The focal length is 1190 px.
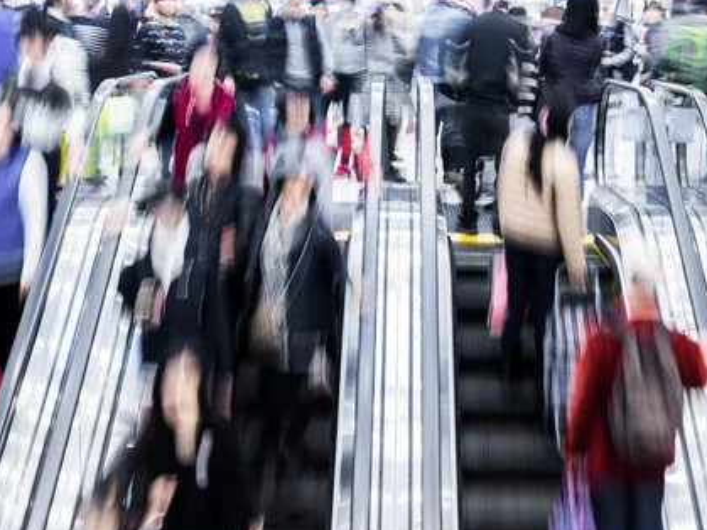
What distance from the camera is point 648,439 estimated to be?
164 inches

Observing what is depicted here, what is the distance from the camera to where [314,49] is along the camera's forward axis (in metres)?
9.26

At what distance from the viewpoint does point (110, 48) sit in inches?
351

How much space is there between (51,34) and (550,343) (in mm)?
3287

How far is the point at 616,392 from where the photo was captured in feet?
13.8

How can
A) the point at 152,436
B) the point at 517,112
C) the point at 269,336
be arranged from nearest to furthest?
the point at 152,436 → the point at 269,336 → the point at 517,112

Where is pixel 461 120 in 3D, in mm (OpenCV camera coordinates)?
(707, -945, 7754)

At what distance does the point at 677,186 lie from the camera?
6227 millimetres

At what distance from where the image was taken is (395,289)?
6.51 meters

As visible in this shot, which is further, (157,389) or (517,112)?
(517,112)

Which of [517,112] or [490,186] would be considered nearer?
[517,112]

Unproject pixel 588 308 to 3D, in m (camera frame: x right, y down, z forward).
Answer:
(1.17, 0.21, 5.87)

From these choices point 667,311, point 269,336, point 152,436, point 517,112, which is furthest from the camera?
point 517,112

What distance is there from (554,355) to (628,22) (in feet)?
22.6

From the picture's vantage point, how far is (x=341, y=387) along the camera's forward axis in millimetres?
5780

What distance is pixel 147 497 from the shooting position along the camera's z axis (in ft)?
13.3

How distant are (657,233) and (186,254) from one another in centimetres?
304

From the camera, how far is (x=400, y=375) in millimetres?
5928

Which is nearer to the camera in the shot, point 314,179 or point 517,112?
point 314,179

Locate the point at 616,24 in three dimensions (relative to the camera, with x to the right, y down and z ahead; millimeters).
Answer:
(2734, -2498, 12254)

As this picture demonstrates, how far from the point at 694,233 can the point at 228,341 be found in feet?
10.1

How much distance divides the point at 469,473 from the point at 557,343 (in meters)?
0.79

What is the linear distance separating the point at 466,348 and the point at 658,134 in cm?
165
